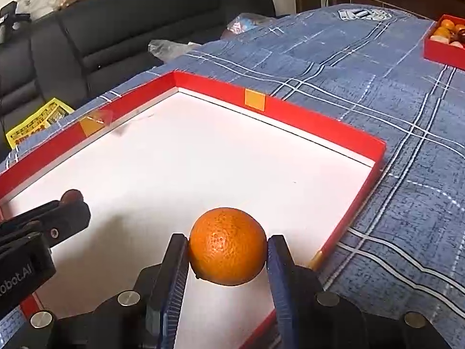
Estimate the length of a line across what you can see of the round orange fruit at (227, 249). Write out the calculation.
Actual span ≈ 3.2 cm
Edge pixels: (227, 207), (227, 285)
Span in the image = 285 - 207 = 78 px
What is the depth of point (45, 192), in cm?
24.6
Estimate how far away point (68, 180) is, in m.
0.254
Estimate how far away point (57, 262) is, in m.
0.189
